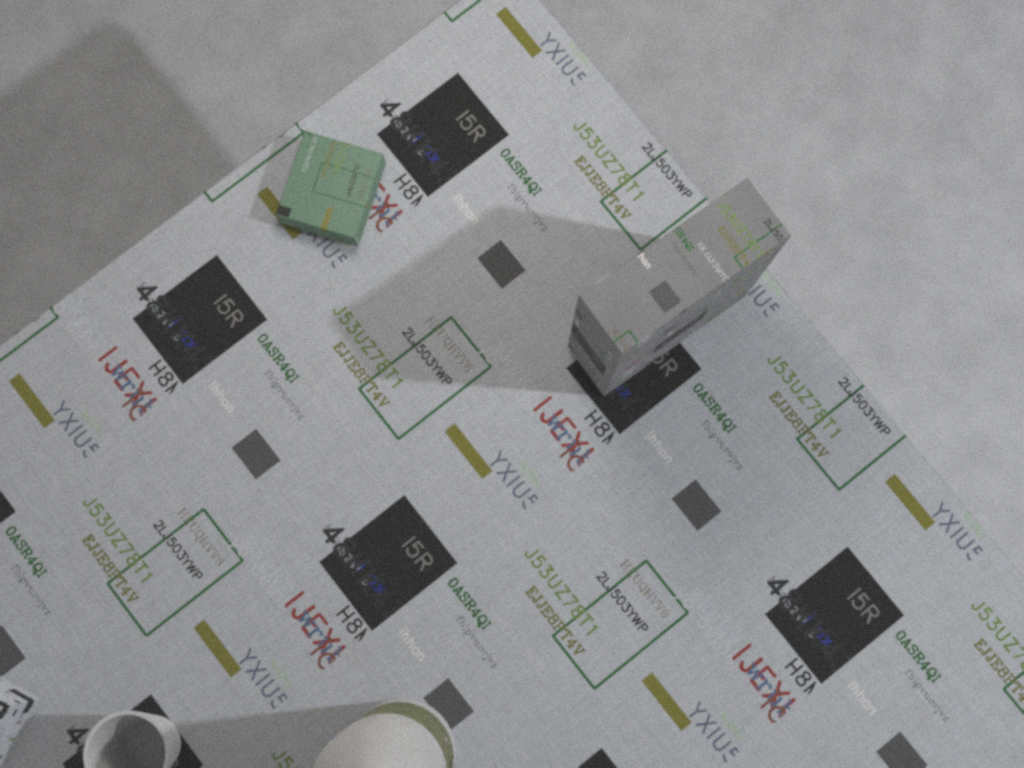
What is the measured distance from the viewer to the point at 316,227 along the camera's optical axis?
1.222 metres

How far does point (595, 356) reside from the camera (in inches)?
44.53

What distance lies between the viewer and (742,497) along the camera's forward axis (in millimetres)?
1214

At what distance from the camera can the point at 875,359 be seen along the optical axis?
1871 mm

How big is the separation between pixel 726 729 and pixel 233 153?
1085 millimetres

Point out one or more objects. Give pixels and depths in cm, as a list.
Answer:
- cup (132,742): 118.1 cm

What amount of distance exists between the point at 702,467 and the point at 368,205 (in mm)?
362

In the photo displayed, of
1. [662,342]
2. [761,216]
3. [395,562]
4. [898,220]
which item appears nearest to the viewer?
[761,216]

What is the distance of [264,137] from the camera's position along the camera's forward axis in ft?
6.289

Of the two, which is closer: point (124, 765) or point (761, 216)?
point (761, 216)

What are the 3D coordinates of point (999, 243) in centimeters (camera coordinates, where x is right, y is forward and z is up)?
(64.1, 189.3, 18.5)

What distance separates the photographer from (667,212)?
1250 millimetres

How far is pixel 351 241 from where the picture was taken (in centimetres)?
123.5

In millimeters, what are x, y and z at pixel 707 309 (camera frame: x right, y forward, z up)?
(153, 1124, 58)

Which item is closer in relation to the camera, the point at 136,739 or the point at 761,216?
the point at 761,216

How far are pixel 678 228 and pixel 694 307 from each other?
0.059m

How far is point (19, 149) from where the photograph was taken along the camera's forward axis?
6.283ft

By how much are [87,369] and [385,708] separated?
0.399m
